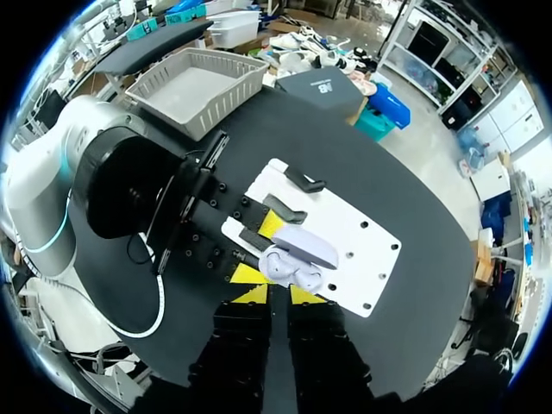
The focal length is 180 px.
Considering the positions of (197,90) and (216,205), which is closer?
(216,205)

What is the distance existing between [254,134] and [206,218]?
188 mm

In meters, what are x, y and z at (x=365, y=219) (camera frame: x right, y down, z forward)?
(0.153, 0.005, 0.302)

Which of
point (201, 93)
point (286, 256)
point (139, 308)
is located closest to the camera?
point (286, 256)

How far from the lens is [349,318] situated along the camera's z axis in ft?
0.88

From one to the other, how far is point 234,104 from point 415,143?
189.8 centimetres

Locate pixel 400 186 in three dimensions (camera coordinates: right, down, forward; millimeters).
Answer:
(267, -66, 335)

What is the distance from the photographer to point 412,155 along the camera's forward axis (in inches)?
52.71

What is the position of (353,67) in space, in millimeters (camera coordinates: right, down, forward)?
(368, -749, 630)

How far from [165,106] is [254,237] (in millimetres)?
437

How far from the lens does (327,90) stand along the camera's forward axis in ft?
1.80

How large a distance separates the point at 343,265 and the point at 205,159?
0.26m

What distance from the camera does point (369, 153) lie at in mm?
348

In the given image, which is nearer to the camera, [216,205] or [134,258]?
[216,205]

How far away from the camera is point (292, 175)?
0.28 m

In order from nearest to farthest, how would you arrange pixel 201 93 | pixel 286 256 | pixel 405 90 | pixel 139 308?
1. pixel 286 256
2. pixel 139 308
3. pixel 201 93
4. pixel 405 90

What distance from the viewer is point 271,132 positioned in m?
0.34

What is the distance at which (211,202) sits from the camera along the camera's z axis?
12.9cm

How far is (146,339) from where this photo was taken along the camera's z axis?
224 mm

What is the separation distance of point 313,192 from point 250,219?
18.0 cm

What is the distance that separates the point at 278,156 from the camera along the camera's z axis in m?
0.33

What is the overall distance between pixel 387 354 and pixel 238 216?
0.41 meters

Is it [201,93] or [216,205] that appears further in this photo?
[201,93]
